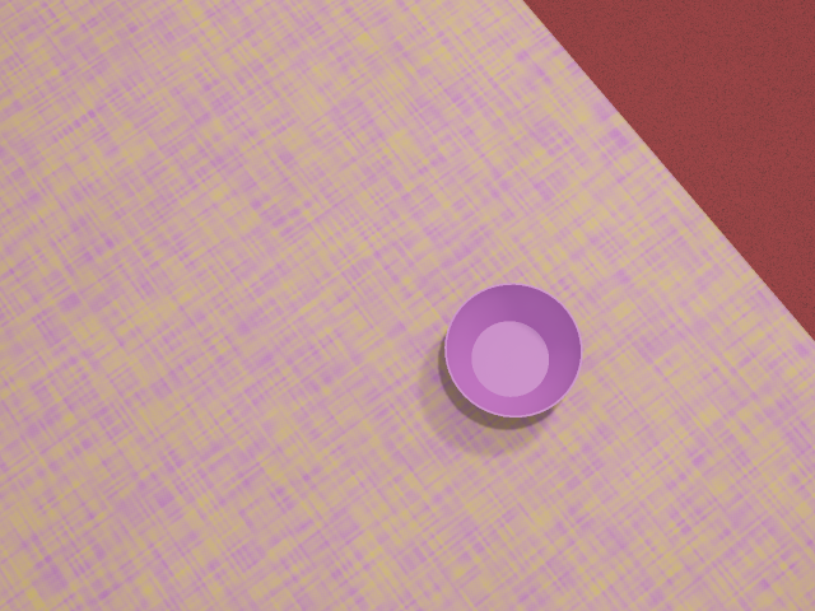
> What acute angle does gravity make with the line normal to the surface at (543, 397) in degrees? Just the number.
58
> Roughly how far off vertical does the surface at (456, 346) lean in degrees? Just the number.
31
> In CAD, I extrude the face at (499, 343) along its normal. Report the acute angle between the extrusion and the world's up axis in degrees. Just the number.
0
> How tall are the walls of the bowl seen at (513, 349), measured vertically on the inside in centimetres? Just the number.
2.7
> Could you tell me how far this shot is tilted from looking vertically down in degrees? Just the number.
15
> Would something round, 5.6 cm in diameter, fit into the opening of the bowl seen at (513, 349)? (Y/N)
Y
